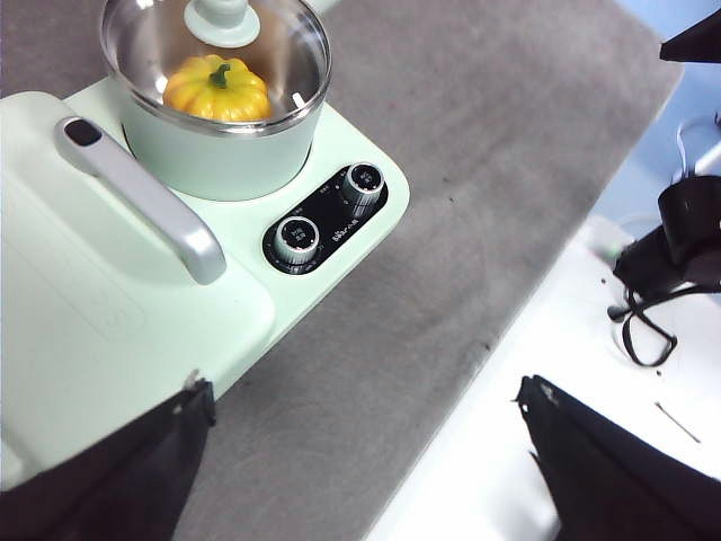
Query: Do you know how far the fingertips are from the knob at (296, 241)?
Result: 11.0 in
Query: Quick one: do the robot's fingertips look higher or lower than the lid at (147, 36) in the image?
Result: lower
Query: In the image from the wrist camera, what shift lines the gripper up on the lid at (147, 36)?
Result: left: 6.1 in, up: 3.9 in
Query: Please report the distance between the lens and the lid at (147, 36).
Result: 14.1 in
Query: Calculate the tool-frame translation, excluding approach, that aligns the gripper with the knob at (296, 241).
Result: left: 2.2 in, down: 1.8 in
